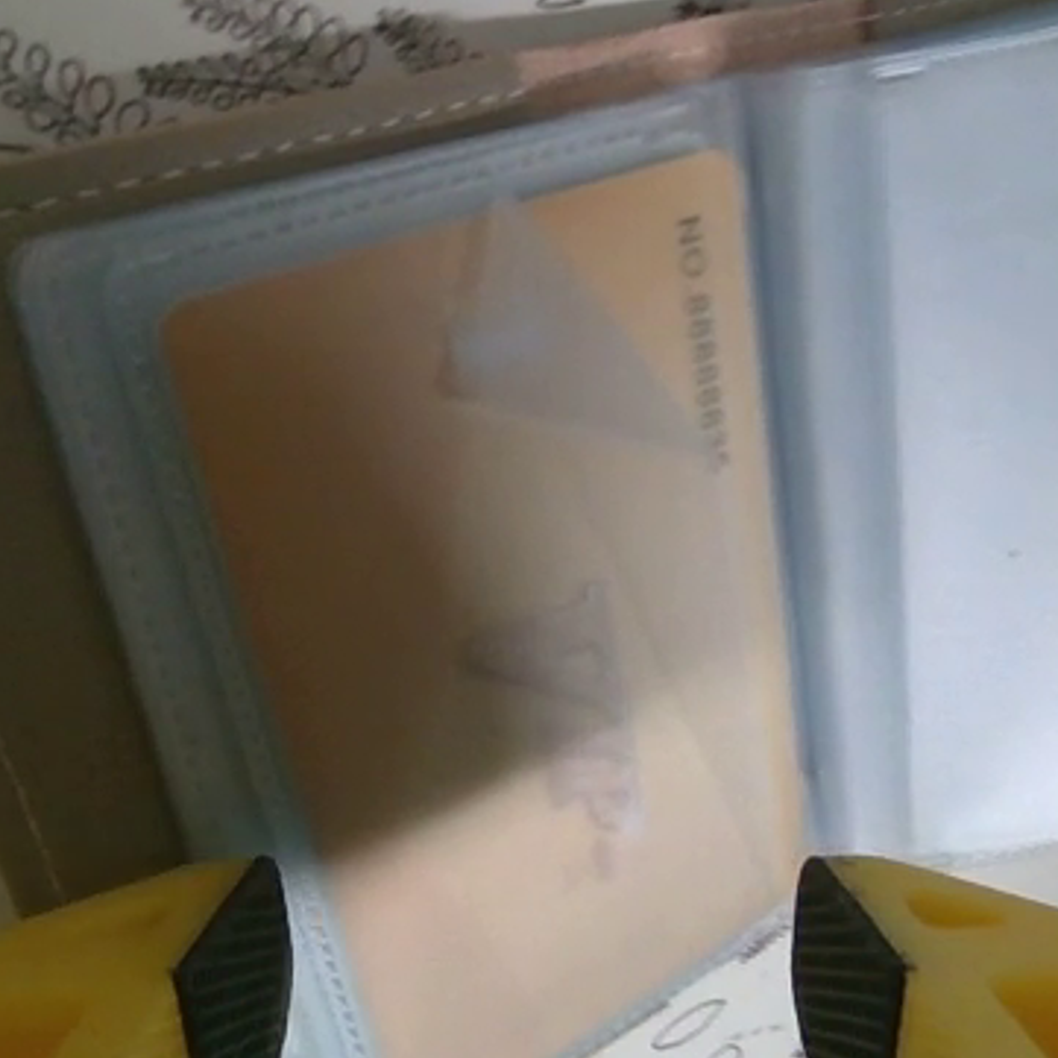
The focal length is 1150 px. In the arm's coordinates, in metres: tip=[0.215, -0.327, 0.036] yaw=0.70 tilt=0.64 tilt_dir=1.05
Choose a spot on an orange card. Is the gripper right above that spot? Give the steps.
Orange card: pixel (455, 757)
Where the gripper would land: (461, 841)
Offset right in the picture ≈ -0.001 m
Offset up in the picture ≈ 0.008 m
Picture right, in the arm's axes = (cos(yaw), sin(yaw)) = (cos(0.70), sin(0.70)) = (0.765, 0.644)
Picture up, in the arm's axes = (-sin(yaw), cos(yaw)) = (-0.644, 0.765)
Move = offset right × picture right + offset up × picture up = -0.001 × (0.765, 0.644) + 0.008 × (-0.644, 0.765) = (-0.006, 0.005) m
New position = tip + move = (0.215, -0.327) + (-0.006, 0.005) = (0.209, -0.322) m
Length of the move = √((-0.006)² + 0.005²) = 0.008 m
Lined up (within 0.02 m)? 0.008 < 0.02, so yes
